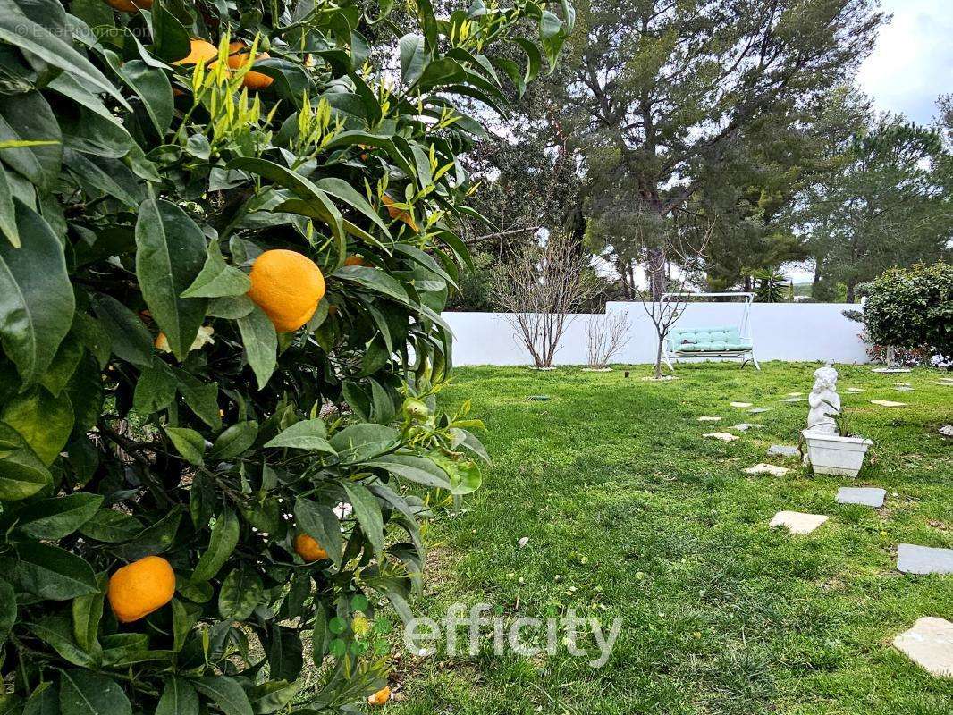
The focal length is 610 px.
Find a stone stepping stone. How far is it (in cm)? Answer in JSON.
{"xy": [797, 522], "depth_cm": 379.6}
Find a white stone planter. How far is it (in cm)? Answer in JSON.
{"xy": [836, 453], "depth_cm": 454.4}
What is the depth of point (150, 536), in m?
1.30
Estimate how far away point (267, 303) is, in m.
1.22
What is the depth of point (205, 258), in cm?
117.3
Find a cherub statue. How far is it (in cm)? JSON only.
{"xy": [823, 401], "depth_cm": 468.3}
